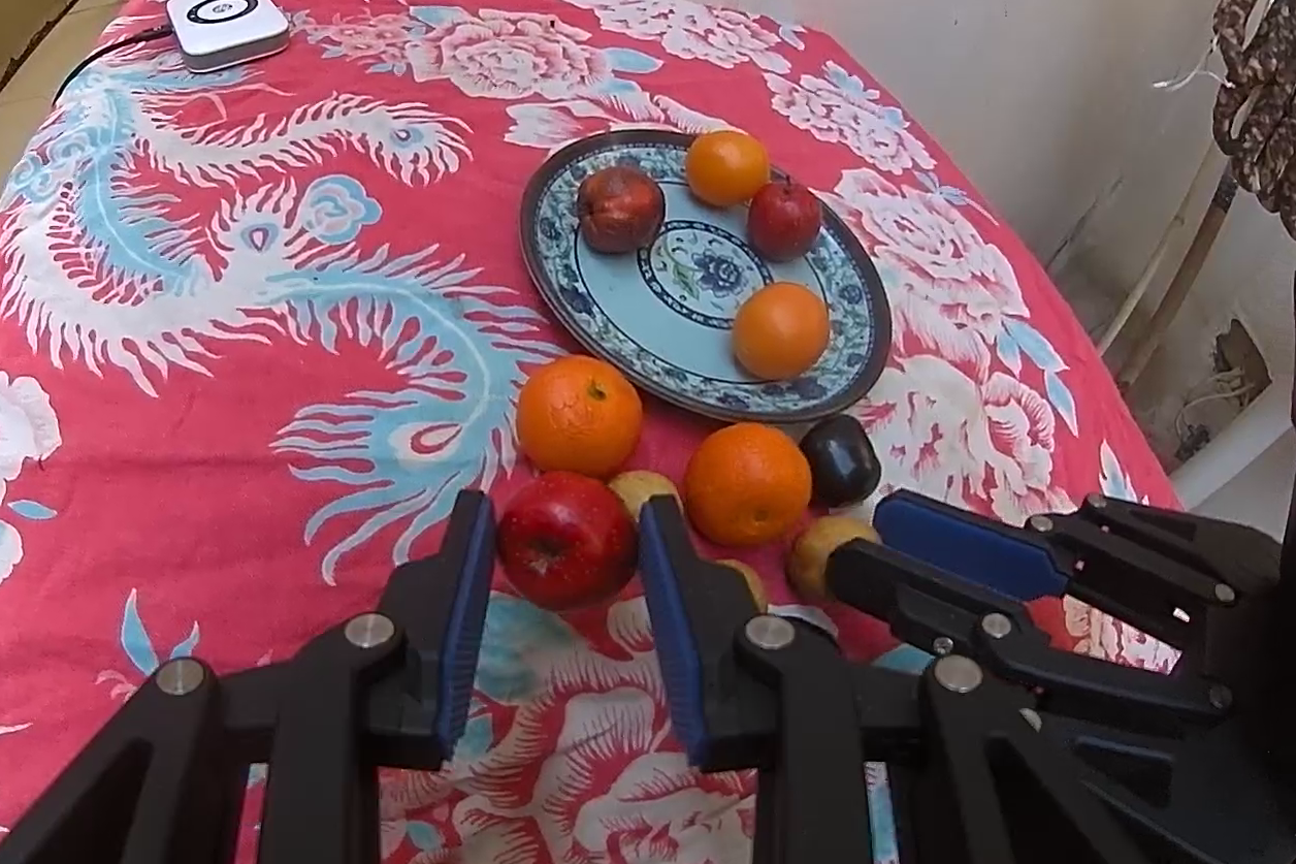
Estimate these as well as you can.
Hey, how would you shift the blue patterned plate at pixel (652, 311) so it ends up where the yellow fruit at pixel (807, 557) is? Use the camera's left/right, up/down and forward/back. A rough figure will do.
Answer: 1 inch to the right, 3 inches down, 2 inches back
Tell me whether the blue patterned plate at pixel (652, 311) is left or right of the cloth at pixel (246, 325) in the image.
Answer: right
In the picture, would the cloth at pixel (246, 325) be moved right or left to get to the red apple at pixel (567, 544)?
Answer: right
Is the red apple broader than 2.4 inches? True or false?
Answer: false
Is the blue patterned plate at pixel (652, 311) farther from the camera or closer to it than the red apple?
Answer: farther
Does the cloth at pixel (246, 325) lie farther from the camera than the red apple, or closer to it?
Answer: farther
